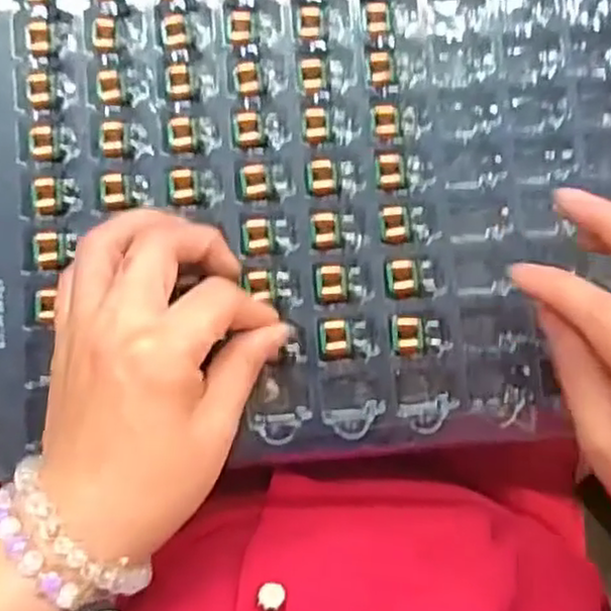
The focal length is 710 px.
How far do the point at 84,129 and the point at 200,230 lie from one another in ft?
0.246

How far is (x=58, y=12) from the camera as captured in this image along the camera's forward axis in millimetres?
300

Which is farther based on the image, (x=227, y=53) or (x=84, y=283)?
(x=227, y=53)

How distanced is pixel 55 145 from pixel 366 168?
138mm

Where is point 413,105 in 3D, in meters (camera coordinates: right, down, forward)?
(0.049, -0.091, 0.314)

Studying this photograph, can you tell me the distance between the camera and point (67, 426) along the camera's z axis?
0.258m

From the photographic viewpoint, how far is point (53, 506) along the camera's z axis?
0.805ft

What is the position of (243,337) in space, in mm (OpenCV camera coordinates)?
(-25, 12, 284)

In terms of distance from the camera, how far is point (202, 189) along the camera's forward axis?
0.309 metres

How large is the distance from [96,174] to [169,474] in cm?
13.5

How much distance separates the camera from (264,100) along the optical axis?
1.019ft

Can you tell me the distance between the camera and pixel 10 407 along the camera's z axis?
29.8 centimetres

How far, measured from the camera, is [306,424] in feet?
0.978

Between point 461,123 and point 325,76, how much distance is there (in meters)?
0.066

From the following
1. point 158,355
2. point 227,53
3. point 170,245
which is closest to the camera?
point 158,355

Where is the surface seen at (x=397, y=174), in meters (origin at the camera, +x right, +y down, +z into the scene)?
(0.041, -0.059, 0.313)

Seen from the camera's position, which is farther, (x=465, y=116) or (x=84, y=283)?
(x=465, y=116)

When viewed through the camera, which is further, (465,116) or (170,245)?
(465,116)

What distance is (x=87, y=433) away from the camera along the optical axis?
24.9cm

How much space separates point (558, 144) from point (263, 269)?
5.64 inches

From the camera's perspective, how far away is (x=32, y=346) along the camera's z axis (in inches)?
11.86

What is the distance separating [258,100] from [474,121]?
100mm

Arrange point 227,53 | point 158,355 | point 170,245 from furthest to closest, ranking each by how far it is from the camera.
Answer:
1. point 227,53
2. point 170,245
3. point 158,355
